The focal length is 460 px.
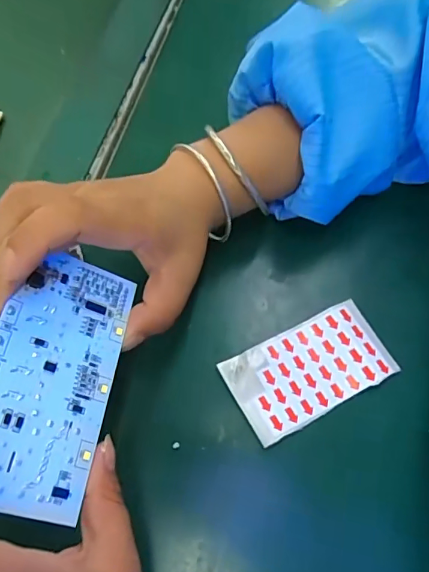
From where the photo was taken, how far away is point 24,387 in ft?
0.610

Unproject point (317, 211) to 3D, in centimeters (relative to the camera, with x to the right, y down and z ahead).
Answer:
(5.8, -4.1, 27.7)

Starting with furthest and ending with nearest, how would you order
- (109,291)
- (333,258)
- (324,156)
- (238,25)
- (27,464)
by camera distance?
(238,25) → (333,258) → (324,156) → (109,291) → (27,464)

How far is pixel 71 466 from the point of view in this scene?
183 mm

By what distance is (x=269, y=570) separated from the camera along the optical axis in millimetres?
222

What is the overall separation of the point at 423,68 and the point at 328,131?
65 millimetres

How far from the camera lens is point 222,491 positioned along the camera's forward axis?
0.242 meters

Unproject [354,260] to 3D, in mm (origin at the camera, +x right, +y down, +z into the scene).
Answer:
(91, -15, 313)

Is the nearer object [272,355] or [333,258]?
[272,355]

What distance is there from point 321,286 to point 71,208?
6.98 inches

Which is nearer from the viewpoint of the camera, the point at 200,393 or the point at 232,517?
the point at 232,517

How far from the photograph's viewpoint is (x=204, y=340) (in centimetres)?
27.8

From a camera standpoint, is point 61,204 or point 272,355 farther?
point 272,355

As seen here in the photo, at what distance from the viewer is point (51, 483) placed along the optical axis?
0.177 meters

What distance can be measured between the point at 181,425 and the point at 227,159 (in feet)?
0.496

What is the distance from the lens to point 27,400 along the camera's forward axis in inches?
7.27

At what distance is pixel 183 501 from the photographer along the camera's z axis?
241 millimetres

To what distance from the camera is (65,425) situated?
0.619ft

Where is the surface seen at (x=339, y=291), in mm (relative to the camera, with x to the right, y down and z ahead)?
(80, 5, 307)

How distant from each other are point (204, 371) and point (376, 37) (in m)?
0.214

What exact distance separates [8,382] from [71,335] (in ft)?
0.114

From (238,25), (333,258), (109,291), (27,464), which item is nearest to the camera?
(27,464)

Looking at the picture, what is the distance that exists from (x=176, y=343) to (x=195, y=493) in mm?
87
